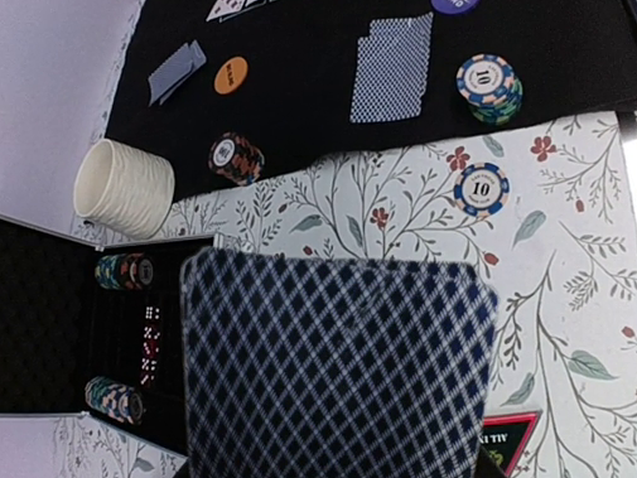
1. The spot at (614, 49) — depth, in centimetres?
Along the camera's viewing axis, the spot at (614, 49) is 23.5 centimetres out.
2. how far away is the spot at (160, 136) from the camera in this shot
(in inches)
The spot at (160, 136) has a depth from the camera of 20.0 inches.
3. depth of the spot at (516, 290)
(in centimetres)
Along the camera's viewing axis, the spot at (516, 290) is 25.6 centimetres out.
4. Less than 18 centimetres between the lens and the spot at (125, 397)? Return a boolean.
False
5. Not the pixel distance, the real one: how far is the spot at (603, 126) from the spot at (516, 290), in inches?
The segment joining the spot at (603, 126) and the spot at (516, 290) has a length of 5.1 inches.
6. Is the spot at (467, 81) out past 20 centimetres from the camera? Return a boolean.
True
